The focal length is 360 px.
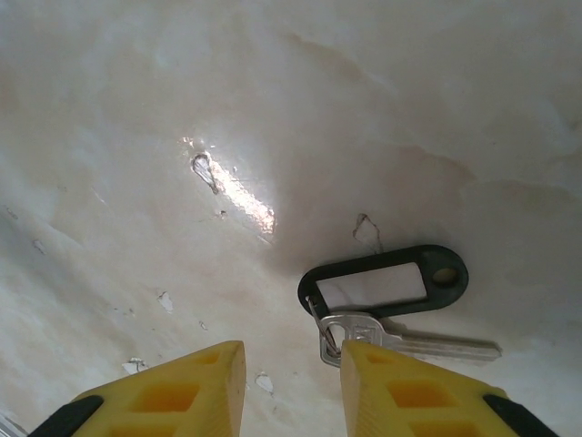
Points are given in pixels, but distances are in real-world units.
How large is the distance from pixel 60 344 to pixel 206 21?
0.148 m

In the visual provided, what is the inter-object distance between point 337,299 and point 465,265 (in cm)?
3.8

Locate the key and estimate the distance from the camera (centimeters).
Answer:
(409, 343), 11.2 centimeters

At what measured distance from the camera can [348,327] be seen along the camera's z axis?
0.379 ft

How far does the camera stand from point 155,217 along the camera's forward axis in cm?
11.8

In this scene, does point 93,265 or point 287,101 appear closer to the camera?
point 287,101

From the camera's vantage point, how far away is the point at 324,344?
0.394 feet

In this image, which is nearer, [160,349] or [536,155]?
[536,155]

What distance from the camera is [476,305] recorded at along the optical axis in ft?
0.334

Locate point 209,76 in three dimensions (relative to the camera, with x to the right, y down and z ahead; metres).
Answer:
(-0.022, -0.039, 0.097)

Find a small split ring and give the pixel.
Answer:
(328, 338)

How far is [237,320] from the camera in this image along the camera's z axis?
0.413 ft

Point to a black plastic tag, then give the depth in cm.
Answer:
[386,280], 10.6 cm

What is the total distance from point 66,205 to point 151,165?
41mm

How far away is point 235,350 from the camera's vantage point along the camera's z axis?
0.274 ft

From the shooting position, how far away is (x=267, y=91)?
0.094 m

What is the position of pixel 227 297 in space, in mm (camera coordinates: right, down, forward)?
(-22, 26, 123)

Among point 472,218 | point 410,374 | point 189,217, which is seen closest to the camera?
point 410,374

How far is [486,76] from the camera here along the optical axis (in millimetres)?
81
